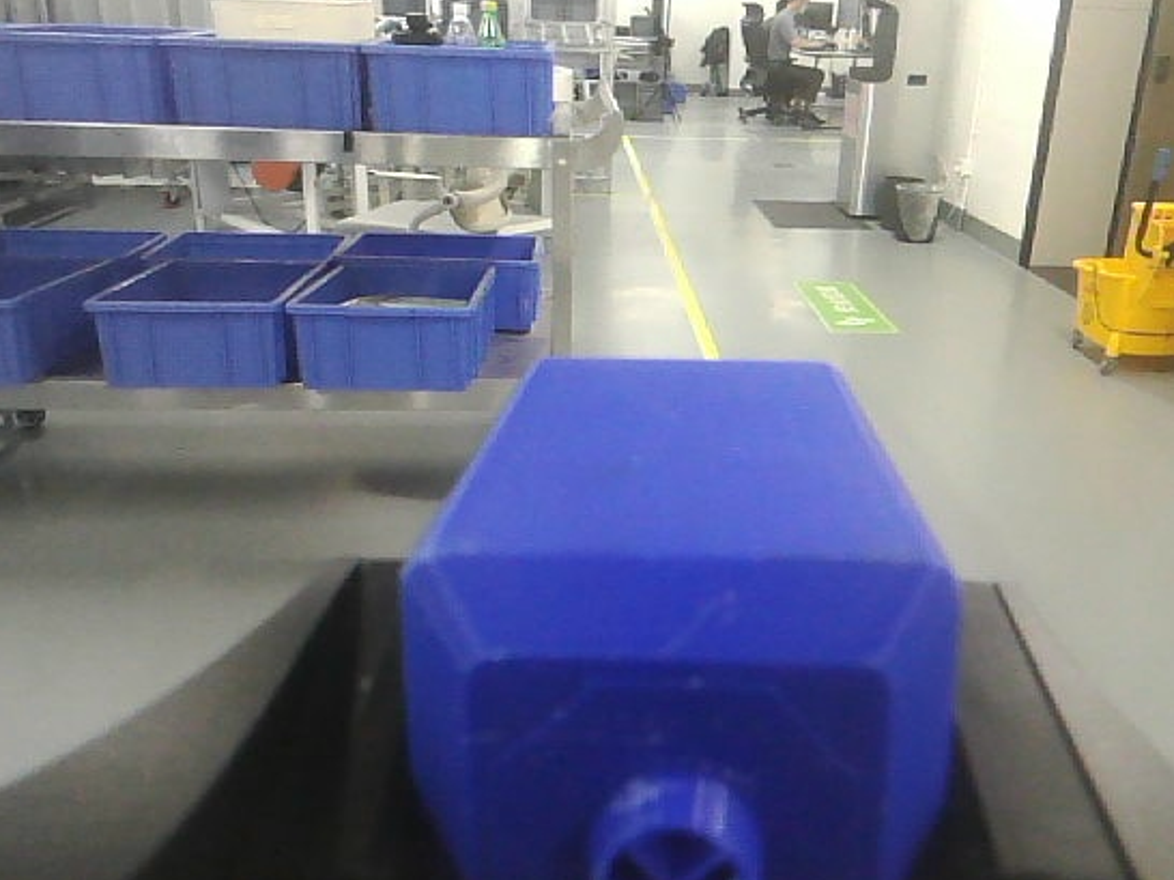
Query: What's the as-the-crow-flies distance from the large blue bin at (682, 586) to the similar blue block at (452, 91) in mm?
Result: It's about 1933 millimeters.
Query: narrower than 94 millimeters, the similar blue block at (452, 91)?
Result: nope
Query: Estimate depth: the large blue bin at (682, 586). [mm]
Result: Looks like 82 millimeters.
